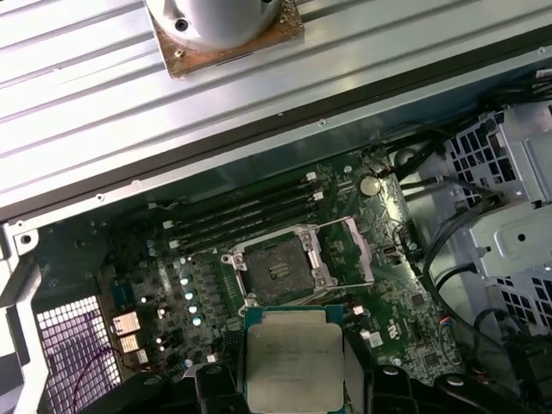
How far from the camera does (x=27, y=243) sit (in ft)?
0.658

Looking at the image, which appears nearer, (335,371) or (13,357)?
(335,371)

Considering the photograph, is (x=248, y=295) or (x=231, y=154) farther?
(x=248, y=295)

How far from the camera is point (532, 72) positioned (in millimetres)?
263

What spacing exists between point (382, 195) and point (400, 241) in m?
0.049

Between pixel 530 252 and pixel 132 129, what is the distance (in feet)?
1.277

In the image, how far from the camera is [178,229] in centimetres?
34.0

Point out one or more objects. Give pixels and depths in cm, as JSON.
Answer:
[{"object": "cpu cover", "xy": [360, 244], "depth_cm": 28.8}]

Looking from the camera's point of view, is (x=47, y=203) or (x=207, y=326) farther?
(x=207, y=326)

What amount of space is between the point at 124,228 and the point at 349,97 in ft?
0.838

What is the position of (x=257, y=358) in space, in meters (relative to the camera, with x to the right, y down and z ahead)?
(-0.007, 0.065, 0.149)

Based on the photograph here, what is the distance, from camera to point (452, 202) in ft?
1.174

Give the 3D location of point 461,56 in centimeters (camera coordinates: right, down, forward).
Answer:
(11.1, -9.1, 20.0)

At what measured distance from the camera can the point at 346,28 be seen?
1.240 ft

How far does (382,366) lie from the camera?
114 millimetres

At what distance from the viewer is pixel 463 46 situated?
371 millimetres

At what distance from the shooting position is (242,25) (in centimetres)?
34.5
